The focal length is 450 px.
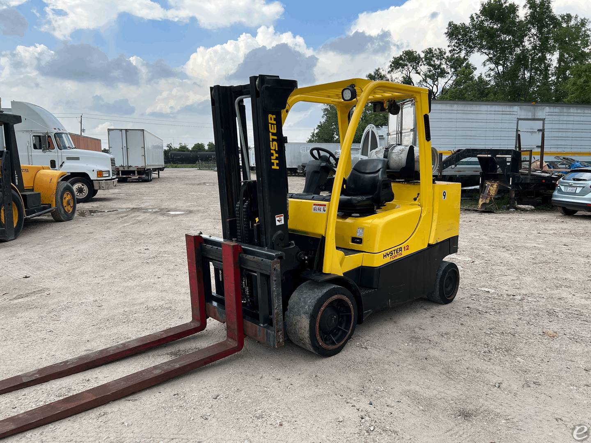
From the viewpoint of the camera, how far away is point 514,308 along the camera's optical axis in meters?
5.44

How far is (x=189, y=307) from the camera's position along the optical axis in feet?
18.0

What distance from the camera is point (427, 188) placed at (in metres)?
4.96

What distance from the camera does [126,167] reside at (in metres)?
30.1

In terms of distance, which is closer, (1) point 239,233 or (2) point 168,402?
(2) point 168,402

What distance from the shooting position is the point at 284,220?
156 inches

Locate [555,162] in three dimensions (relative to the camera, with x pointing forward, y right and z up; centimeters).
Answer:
(1841, 1069, 243)

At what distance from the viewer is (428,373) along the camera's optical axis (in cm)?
381

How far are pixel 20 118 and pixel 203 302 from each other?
341 inches

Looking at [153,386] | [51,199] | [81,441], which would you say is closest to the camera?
[81,441]

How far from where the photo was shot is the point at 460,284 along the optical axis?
6.46 meters

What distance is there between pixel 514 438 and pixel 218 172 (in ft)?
10.4

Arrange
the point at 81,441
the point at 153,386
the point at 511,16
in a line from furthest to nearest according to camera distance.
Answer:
the point at 511,16
the point at 153,386
the point at 81,441

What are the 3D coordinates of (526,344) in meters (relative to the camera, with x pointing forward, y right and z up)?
(4.41, 2.27, -1.21)

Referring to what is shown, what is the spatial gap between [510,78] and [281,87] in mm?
35226

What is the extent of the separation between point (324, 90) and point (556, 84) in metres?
37.8

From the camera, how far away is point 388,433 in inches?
118

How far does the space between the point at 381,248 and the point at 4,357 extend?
12.3ft

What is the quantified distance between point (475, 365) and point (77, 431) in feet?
10.5

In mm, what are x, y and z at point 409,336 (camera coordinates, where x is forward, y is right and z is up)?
(4609, 1175, -1179)

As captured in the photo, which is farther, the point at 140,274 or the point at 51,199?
the point at 51,199

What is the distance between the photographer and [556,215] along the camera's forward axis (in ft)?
44.5

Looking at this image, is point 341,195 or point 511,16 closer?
point 341,195
